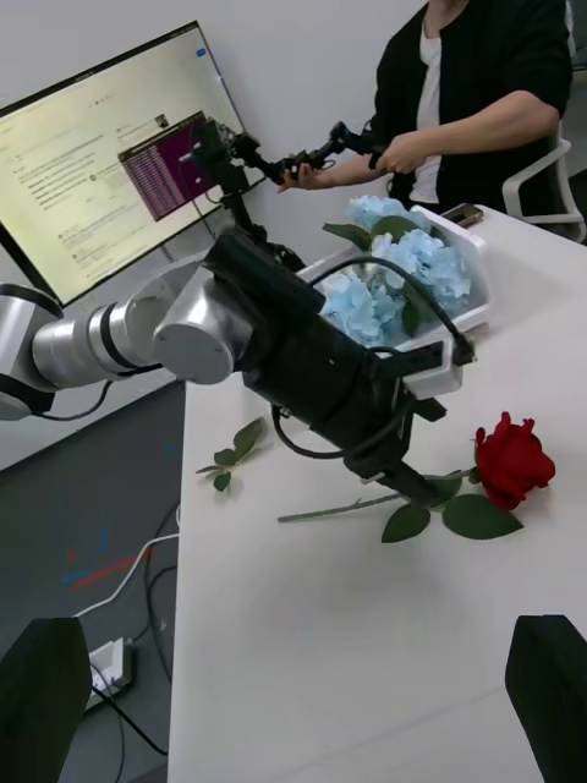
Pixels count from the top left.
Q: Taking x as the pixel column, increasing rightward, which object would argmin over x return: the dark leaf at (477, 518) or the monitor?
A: the monitor
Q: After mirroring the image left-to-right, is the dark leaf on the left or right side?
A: left
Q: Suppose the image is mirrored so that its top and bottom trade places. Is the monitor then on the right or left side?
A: left
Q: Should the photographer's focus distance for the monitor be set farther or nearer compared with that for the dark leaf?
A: farther
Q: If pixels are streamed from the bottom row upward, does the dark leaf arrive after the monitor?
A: no
